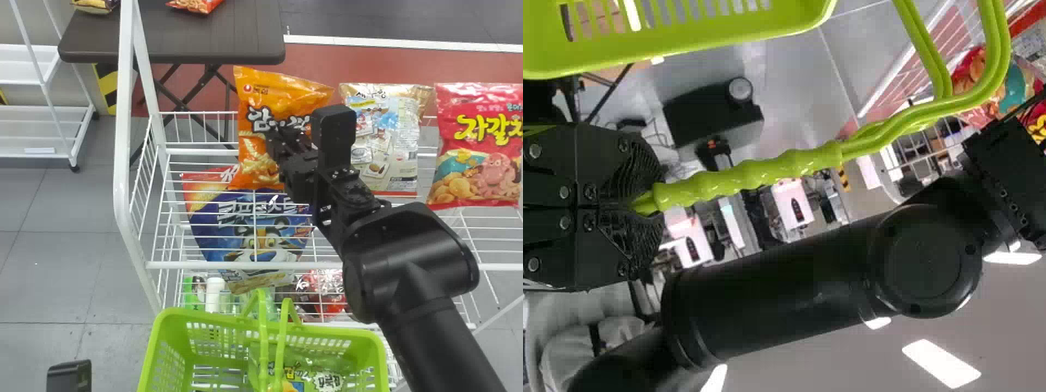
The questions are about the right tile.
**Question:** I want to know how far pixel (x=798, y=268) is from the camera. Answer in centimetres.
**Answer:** 30.3 cm.

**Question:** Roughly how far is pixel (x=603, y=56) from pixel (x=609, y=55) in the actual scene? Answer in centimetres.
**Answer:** 0.5 cm.

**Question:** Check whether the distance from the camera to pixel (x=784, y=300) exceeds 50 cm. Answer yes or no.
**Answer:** No.

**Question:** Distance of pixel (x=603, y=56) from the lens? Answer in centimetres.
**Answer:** 31.8 cm.

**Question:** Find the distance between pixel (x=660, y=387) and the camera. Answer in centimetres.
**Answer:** 30.9 cm.

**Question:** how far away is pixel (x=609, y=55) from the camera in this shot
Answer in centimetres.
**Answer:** 31.9 cm.

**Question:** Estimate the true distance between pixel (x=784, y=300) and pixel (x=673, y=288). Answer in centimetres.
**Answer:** 8.4 cm.

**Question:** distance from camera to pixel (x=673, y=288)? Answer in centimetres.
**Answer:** 32.0 cm.

